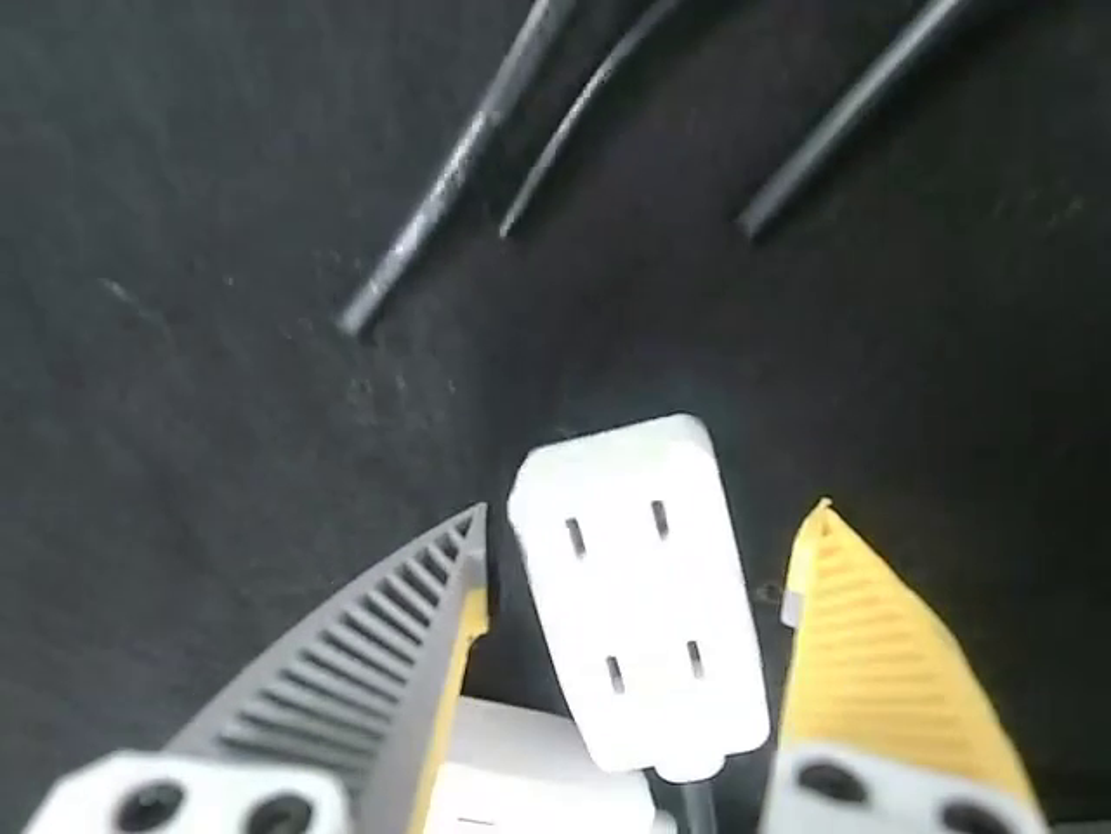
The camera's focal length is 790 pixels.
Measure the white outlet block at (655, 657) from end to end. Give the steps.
True size ≈ 5.2 cm
Opposite edges: (599, 435), (686, 780)
Size in pixels = sqrt((686 - 599)^2 + (780 - 435)^2) = 356 px
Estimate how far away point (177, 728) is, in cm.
13.9
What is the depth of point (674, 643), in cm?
10.7
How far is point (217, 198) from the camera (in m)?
0.11
